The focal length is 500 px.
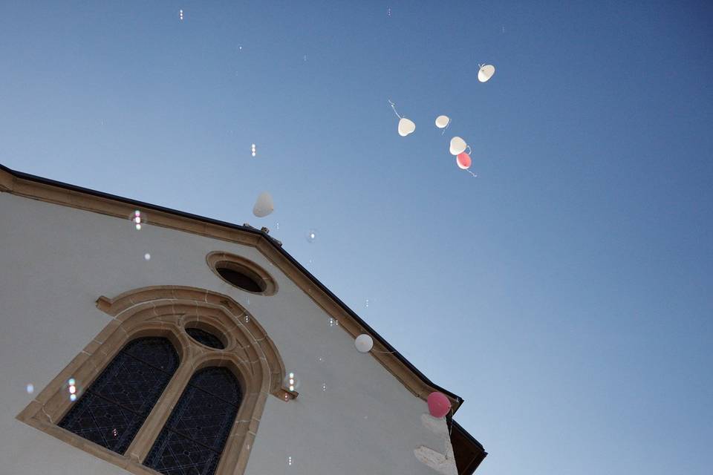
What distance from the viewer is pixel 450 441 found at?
7.54 metres

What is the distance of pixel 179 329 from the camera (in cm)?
630

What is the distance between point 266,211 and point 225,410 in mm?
3032

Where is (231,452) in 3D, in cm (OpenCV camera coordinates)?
(-132, 227, 532)

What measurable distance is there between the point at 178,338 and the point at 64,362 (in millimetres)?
1490

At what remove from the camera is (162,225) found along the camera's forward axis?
807 centimetres

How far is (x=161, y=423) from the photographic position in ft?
16.8

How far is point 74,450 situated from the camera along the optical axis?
4227 millimetres

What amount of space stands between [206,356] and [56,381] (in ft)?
6.02

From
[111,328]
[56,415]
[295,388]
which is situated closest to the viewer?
[56,415]

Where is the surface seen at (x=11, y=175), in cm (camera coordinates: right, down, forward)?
(-443, -80, 648)

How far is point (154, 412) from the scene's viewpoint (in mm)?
5188

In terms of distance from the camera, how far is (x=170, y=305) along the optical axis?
21.5ft

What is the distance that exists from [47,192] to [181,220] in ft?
6.79

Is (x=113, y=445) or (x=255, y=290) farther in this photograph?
(x=255, y=290)

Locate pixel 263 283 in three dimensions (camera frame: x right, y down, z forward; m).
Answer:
(-1.61, 0.79, 8.73)

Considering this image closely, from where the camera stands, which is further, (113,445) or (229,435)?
(229,435)

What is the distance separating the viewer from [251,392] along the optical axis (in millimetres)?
6262

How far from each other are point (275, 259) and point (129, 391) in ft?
14.3

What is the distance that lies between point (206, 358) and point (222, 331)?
2.06 ft

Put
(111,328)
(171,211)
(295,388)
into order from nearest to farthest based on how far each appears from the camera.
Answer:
1. (111,328)
2. (295,388)
3. (171,211)

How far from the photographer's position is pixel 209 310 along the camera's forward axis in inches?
272

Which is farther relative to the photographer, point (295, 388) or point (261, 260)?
point (261, 260)
